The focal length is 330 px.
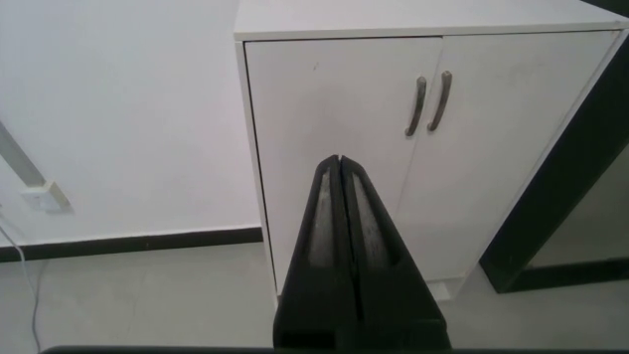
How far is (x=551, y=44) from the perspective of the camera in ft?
1.569

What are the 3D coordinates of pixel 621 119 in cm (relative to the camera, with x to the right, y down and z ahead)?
(60.9, -11.3, 64.7)

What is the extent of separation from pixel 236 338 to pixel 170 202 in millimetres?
461

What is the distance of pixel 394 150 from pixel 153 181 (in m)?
0.723

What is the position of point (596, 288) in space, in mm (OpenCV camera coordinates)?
(976, 387, 1118)

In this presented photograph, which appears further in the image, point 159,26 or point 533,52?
point 159,26

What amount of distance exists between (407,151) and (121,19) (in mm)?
630

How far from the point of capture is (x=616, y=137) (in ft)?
2.149

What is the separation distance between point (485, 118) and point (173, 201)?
0.881m

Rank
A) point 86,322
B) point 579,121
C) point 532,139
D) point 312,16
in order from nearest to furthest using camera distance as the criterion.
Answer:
1. point 312,16
2. point 532,139
3. point 579,121
4. point 86,322

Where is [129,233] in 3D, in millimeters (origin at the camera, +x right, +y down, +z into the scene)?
(-626, 190, 1089)

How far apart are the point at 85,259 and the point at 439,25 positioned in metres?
1.267

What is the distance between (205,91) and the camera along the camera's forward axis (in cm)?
78.2

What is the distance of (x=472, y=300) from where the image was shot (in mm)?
1078

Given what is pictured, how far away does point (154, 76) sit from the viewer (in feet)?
2.441

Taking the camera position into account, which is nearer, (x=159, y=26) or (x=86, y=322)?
(x=159, y=26)

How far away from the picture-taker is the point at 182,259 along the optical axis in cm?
112.4

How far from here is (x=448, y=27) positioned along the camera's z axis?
1.427 feet

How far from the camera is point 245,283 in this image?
1074 mm

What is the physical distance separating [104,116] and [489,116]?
85.2 centimetres

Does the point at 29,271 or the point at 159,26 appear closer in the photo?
the point at 159,26

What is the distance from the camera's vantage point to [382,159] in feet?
1.915

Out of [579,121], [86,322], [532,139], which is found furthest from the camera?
[86,322]
